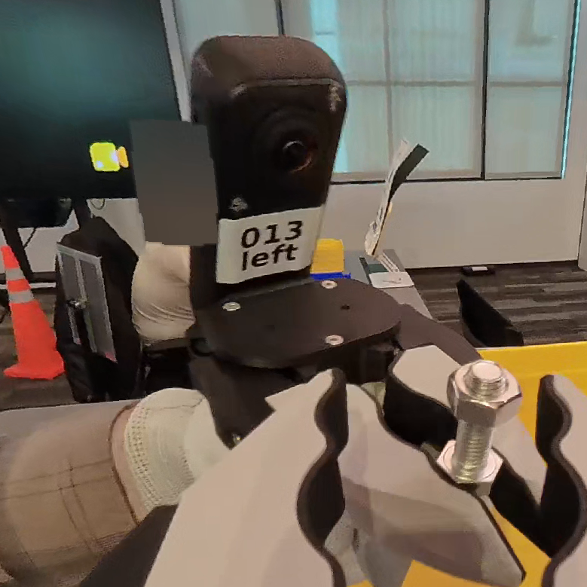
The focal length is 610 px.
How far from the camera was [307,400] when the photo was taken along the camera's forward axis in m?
0.120

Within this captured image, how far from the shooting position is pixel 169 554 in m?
0.084

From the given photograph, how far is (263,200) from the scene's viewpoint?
0.222m

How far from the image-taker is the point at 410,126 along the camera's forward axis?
5237mm

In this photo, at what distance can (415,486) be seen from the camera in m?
0.151

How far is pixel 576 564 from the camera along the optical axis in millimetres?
70

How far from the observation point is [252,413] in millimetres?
186
